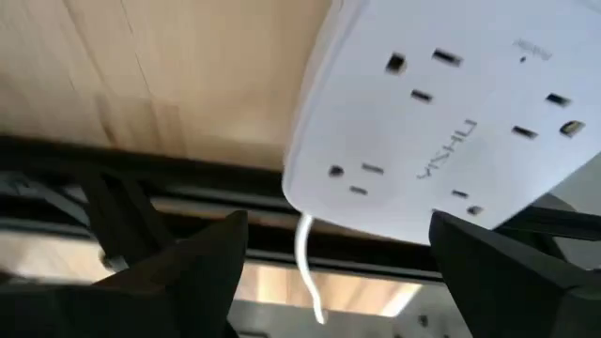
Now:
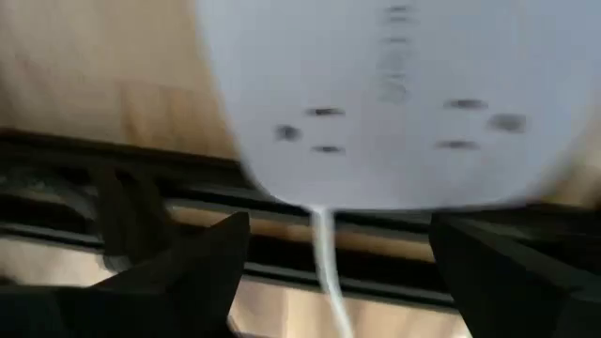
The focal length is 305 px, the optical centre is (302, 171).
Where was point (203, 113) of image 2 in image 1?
[183, 122]
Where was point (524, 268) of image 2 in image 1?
on the gripper
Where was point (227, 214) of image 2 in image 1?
[207, 207]
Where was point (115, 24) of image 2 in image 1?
[97, 45]
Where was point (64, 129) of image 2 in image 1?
[45, 132]
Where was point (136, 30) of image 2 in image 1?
[118, 51]
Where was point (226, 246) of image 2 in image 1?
on the gripper
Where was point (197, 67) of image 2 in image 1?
[177, 85]
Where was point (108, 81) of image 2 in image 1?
[90, 93]
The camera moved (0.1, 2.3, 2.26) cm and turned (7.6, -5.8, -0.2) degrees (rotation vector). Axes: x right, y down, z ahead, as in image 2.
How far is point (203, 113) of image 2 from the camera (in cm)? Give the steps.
Match in image 1: (183, 122)
Lens distortion: small
Corrected for the turn = (183, 122) rotated by (-7.6, 5.8, 0.2) degrees = (219, 163)
Shift in y = 163 − 113 = 50 px
Pixels from centre = 163 − 171 = -8 px
Depth = (focal length × move down − pixels from centre × move ahead) / shift = (305 × 2.3 − (-8) × 2.26) / 50 = (701.5 − (-18.08)) / 50 = 719.58 / 50 = 14.4 cm
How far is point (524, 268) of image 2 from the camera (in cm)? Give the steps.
Match in image 1: it moves with the camera, so can't triangulate
Depth by eye ≈ 6.6 cm
